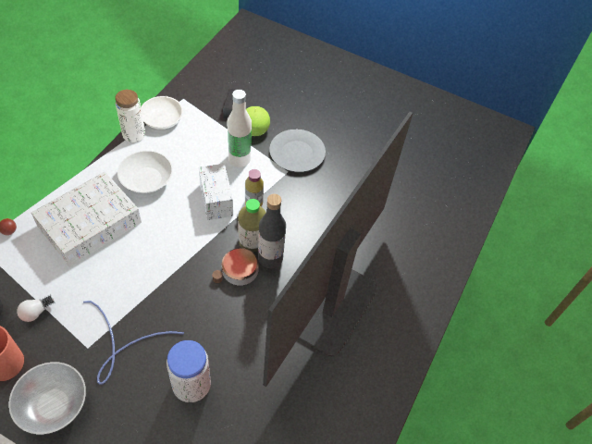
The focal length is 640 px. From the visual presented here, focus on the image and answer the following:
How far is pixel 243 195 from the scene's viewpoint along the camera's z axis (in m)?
1.624

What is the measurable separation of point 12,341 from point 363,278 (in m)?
0.762

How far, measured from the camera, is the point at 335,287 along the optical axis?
1.331 m

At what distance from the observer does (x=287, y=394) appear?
1338 millimetres

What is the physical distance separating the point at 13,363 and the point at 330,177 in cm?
86.6

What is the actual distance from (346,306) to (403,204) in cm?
34.3

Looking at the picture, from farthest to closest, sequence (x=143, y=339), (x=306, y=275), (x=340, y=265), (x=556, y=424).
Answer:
(x=556, y=424) → (x=143, y=339) → (x=340, y=265) → (x=306, y=275)

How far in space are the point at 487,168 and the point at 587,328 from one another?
1.007 metres

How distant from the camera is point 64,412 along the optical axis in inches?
50.48

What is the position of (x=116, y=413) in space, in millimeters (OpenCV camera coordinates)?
(-363, 385, 1292)

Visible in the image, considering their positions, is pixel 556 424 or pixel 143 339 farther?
pixel 556 424

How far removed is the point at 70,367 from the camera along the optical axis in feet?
4.246

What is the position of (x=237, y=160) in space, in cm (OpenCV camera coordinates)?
(-15.2, -15.9, 165.6)

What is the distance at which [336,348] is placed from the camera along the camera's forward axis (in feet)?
4.572

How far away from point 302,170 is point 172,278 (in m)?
0.443

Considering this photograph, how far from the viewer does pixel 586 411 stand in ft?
6.641

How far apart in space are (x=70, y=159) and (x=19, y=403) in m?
1.577

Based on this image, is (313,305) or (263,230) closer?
(313,305)

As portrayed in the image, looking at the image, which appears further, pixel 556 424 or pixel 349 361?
pixel 556 424

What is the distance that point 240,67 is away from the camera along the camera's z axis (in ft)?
6.223

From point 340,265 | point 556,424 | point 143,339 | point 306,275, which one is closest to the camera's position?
point 306,275

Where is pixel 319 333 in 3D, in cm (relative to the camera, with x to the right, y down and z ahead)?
(5.2, 24.5, 141.1)

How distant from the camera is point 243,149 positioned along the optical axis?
162.3 cm
